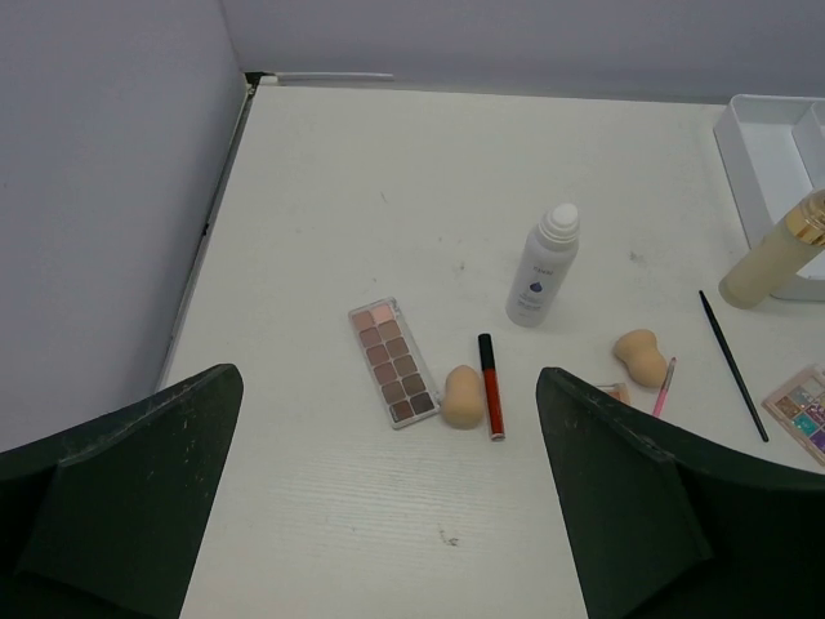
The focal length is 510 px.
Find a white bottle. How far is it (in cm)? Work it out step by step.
Position in the image: (551, 245)
Endpoints: (524, 254), (565, 274)
Size in the image = √((565 − 524)² + (274 − 254)²) = 46 px
Actual size ≈ 3.9 cm
Depth = focal length × actual size ÷ size in the image = 510 × 3.9 ÷ 46 = 43.2 cm
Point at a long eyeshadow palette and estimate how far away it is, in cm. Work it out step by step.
Position in the image: (407, 392)
Endpoints: (371, 372), (418, 352)
Size in the image = √((418 − 371)² + (372 − 352)²) = 51 px
Actual size ≈ 5.0 cm
Depth = focal length × actual size ÷ size in the image = 510 × 5.0 ÷ 51 = 50.0 cm
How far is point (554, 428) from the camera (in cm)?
13.2
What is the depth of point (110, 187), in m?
0.45
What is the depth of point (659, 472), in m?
0.08
